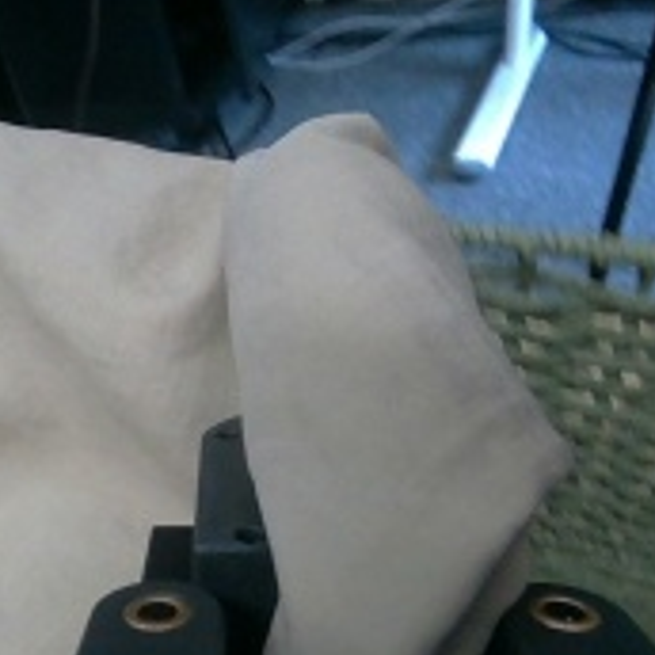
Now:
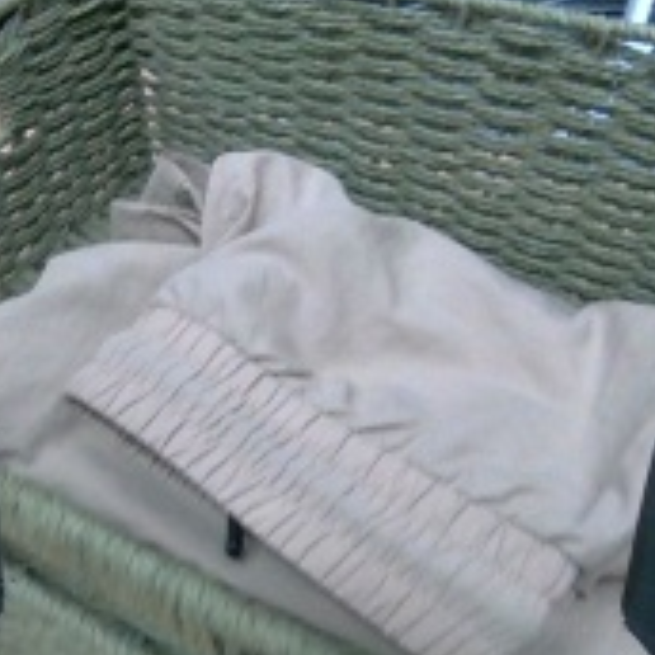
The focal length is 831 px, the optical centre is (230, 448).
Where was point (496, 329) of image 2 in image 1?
hidden
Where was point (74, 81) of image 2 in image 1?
out of view
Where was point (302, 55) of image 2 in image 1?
hidden
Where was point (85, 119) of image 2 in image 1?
out of view
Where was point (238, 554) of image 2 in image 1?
out of view
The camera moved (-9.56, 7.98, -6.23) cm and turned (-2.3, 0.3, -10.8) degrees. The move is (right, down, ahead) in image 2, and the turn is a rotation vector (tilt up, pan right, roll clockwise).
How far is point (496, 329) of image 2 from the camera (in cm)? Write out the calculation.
Same point in image 1: hidden, so can't triangulate
Estimated depth ≈ 31.4 cm
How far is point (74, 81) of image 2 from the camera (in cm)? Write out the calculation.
Same point in image 1: out of view, so can't triangulate
Estimated depth ≈ 37.4 cm
